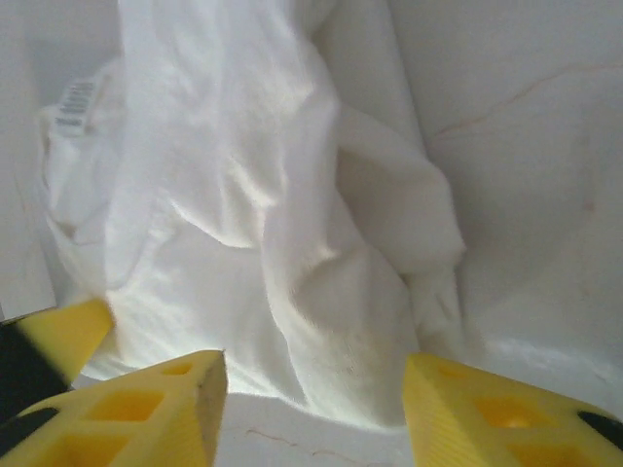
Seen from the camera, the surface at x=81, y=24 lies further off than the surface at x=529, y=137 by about 13.3 centimeters.
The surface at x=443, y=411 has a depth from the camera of 6.8 centimeters.
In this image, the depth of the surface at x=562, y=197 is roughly 9.9 centimeters.
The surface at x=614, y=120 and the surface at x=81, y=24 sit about 27.8 centimeters from each other.
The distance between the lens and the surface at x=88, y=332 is 17.9 centimeters.
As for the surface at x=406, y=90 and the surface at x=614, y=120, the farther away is the surface at x=406, y=90.
